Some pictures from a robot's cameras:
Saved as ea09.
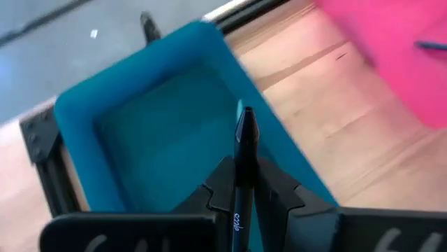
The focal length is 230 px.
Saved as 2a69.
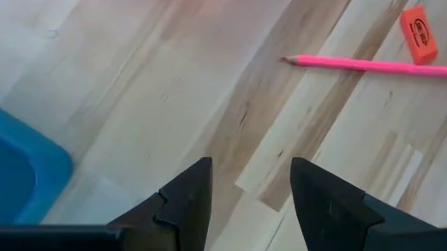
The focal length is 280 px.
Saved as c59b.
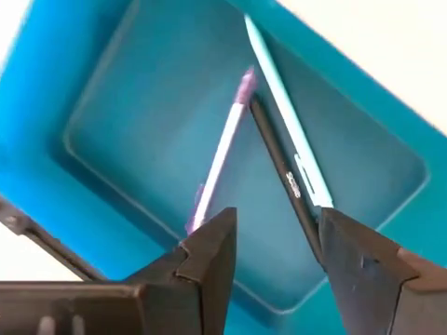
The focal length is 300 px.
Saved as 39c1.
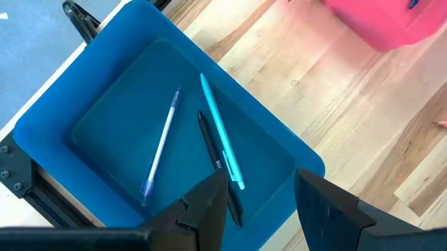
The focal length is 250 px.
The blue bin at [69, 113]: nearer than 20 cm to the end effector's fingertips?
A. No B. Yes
A. No

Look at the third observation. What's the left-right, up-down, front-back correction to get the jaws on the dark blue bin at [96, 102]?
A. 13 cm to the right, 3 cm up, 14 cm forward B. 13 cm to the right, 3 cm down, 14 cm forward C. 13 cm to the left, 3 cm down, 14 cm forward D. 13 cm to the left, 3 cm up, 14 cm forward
D. 13 cm to the left, 3 cm up, 14 cm forward

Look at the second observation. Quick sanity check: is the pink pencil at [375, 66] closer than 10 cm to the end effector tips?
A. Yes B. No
B. No

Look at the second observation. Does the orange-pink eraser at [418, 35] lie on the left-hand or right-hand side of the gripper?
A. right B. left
A. right

